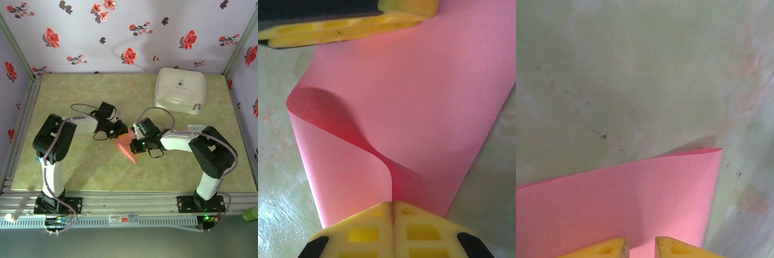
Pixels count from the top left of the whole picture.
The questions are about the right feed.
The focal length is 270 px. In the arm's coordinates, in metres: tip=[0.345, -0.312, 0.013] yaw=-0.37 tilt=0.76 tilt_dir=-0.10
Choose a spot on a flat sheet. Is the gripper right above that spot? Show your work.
Flat sheet: pixel (557, 217)
Going straight down, the gripper lands at: (640, 232)
Error right in the picture ≈ -0.030 m
Error up in the picture ≈ 0.019 m
Picture right, in the arm's axes = (cos(yaw), sin(yaw)) = (cos(-0.37), sin(-0.37)) = (0.932, -0.362)
Picture up, in the arm's axes = (-sin(yaw), cos(yaw)) = (0.362, 0.932)
Move = error right * picture right + error up * picture up = -0.030 * (0.932, -0.362) + 0.019 * (0.362, 0.932) = (-0.021, 0.029) m
New position = tip + move = (0.345, -0.312) + (-0.021, 0.029) = (0.324, -0.283) m
Distance to move = sqrt((-0.021)^2 + 0.029^2) = 0.036 m
Lined up (within 0.02 m)? 0.036 >= 0.02, so no
